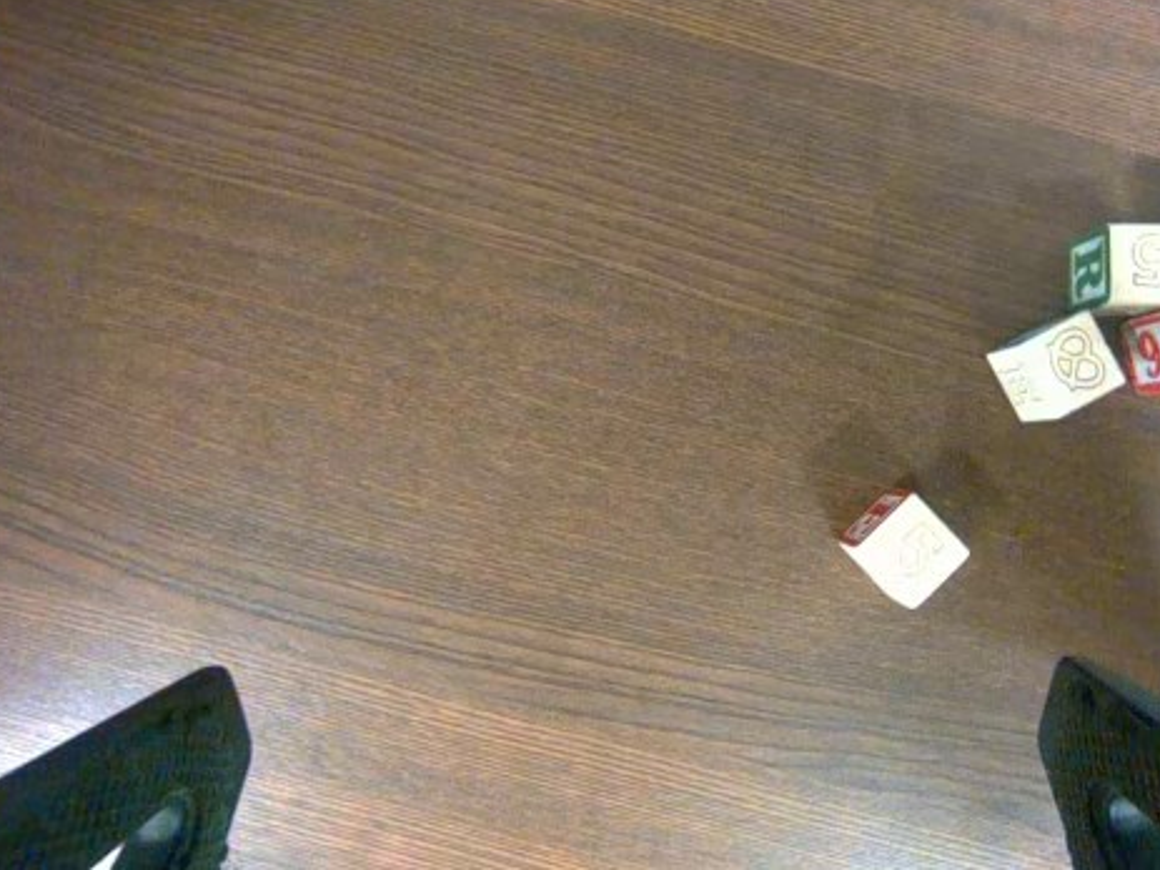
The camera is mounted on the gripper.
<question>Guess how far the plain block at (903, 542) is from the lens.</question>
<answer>Approximately 29 cm.</answer>
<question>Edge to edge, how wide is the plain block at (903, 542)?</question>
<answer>About 4 cm across.</answer>
